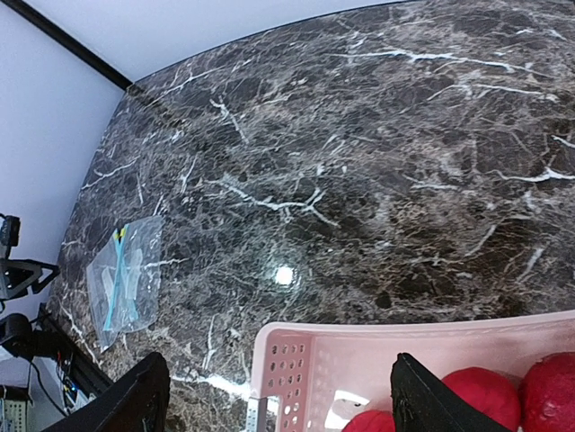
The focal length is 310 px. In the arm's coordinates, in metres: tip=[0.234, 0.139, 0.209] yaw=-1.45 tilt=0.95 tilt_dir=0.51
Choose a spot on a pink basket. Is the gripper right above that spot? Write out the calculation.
Pink basket: pixel (318, 375)
Going straight down, the gripper lands at: (383, 349)
Gap right in the picture ≈ -0.066 m
Gap up in the picture ≈ -0.023 m
Picture right, in the arm's axes = (cos(yaw), sin(yaw)) = (cos(-1.45), sin(-1.45)) = (0.121, -0.993)
Picture up, in the arm's axes = (-sin(yaw), cos(yaw)) = (0.993, 0.121)
Move = gap right * picture right + gap up * picture up = -0.066 * (0.121, -0.993) + (-0.023) * (0.993, 0.121) = (-0.031, 0.063) m
New position = tip + move = (0.234, 0.139) + (-0.031, 0.063) = (0.203, 0.202) m
Length of the move = sqrt((-0.031)^2 + 0.063^2) = 0.070 m
Lined up (within 0.02 m)? 0.070 >= 0.02, so no
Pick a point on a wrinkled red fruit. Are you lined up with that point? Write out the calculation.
Wrinkled red fruit: pixel (482, 387)
Going straight down, the gripper lands at: (383, 349)
Gap right in the picture ≈ 0.080 m
Gap up in the picture ≈ -0.035 m
Picture right, in the arm's axes = (cos(yaw), sin(yaw)) = (cos(-1.45), sin(-1.45)) = (0.121, -0.993)
Picture up, in the arm's axes = (-sin(yaw), cos(yaw)) = (0.993, 0.121)
Move = gap right * picture right + gap up * picture up = 0.080 * (0.121, -0.993) + (-0.035) * (0.993, 0.121) = (-0.025, -0.084) m
New position = tip + move = (0.234, 0.139) + (-0.025, -0.084) = (0.209, 0.055) m
Length of the move = sqrt((-0.025)^2 + (-0.084)^2) = 0.088 m
Lined up (within 0.02 m)? 0.088 >= 0.02, so no
